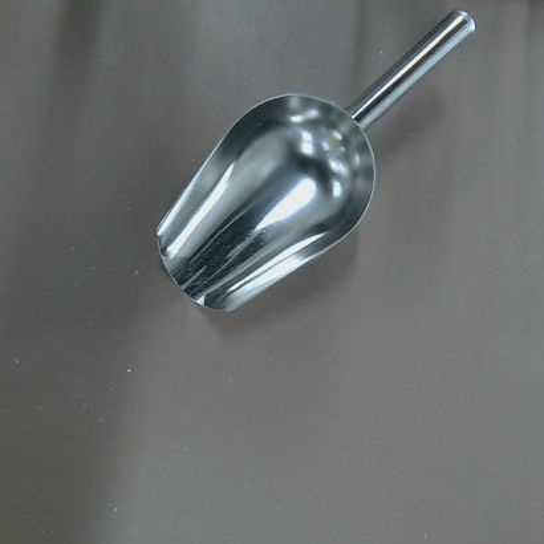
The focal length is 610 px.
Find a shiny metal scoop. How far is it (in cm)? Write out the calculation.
Pixel: (281, 189)
Edges: (272, 98), (370, 197)
Apparent size = sqrt((370 - 272)**2 + (197 - 98)**2) = 139 px
Physical size ~ 8.4 cm
Distance = focal length * physical size / apparent size = 610 * 8.4 / 139 = 36.9 cm
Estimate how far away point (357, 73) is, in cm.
41.8
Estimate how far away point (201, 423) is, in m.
0.391
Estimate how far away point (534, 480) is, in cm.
40.2
